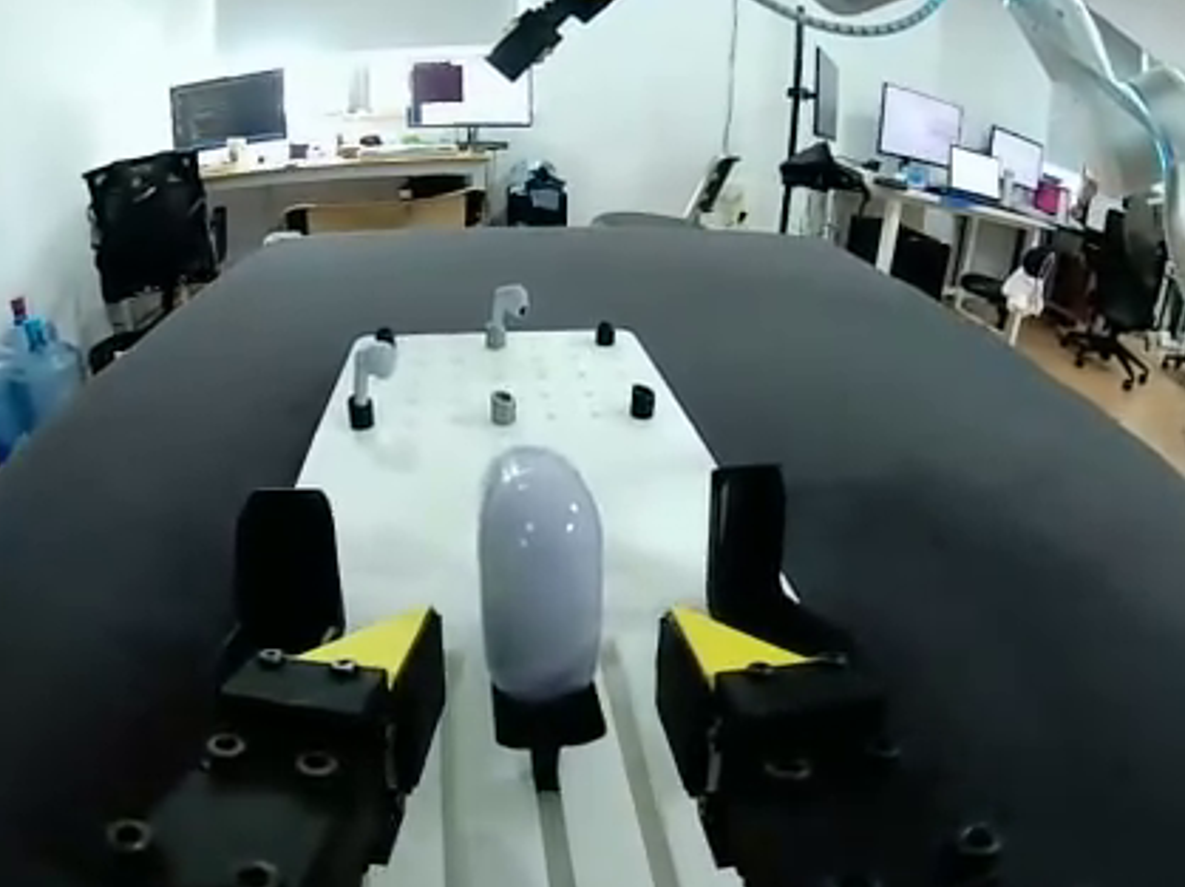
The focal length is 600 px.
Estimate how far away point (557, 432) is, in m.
0.245
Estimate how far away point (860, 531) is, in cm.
19.6
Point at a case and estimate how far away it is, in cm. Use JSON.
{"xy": [542, 559], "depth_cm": 10.0}
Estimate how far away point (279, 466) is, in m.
0.228
